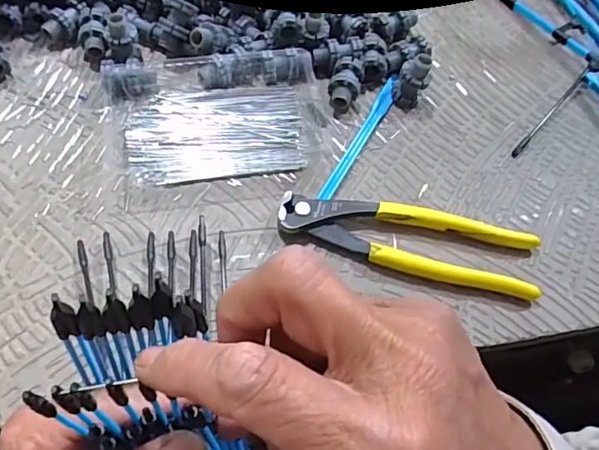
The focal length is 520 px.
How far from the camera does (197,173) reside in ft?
1.181

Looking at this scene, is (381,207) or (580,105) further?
(580,105)

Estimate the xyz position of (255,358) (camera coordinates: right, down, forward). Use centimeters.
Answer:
(-1.1, 3.4, 13.3)

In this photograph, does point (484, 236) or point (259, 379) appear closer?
point (259, 379)

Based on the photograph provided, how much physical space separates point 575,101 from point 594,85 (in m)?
0.019

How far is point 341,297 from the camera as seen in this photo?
0.138 m

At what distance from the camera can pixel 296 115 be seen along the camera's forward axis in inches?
15.36

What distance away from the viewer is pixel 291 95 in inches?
15.65

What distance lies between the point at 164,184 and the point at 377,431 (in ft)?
0.872

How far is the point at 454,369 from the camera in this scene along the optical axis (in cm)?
14.3

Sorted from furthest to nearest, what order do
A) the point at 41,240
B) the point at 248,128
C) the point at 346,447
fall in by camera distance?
the point at 248,128 → the point at 41,240 → the point at 346,447

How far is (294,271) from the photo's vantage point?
13.6 centimetres

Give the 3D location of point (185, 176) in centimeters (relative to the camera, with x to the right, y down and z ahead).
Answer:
(-7.8, -3.3, 35.8)

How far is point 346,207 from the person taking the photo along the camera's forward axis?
1.113 ft

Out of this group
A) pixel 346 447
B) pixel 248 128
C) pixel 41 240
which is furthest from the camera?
pixel 248 128

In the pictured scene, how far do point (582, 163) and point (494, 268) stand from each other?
0.119m

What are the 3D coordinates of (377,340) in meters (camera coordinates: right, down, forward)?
(0.020, 0.030, 0.136)

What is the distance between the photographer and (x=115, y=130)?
1.221 ft

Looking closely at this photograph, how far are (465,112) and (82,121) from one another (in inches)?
11.17

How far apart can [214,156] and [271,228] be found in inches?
2.74

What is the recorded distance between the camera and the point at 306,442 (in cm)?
12.5

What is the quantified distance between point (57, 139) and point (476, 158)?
0.982 ft
